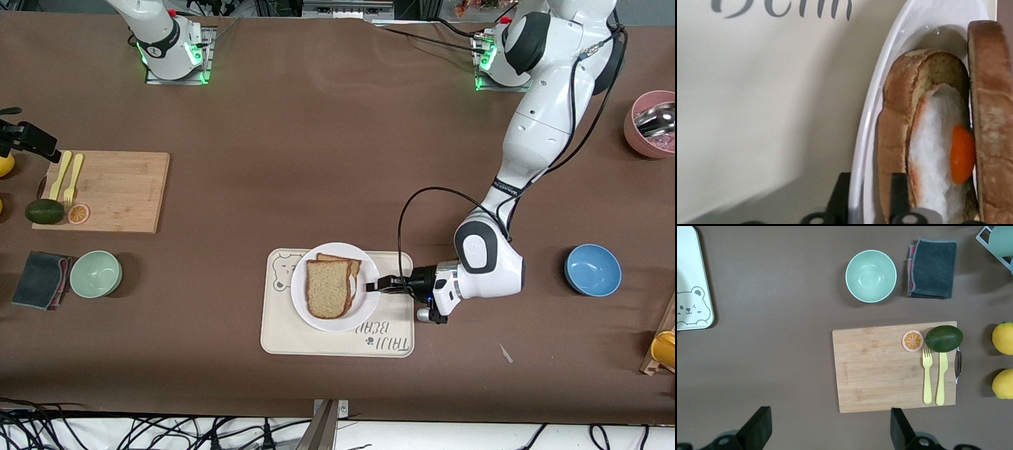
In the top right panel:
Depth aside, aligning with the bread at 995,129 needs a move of 58 mm to the right and 29 mm up.
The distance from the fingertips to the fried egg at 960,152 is 57 mm.
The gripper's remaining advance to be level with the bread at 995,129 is 5 mm.
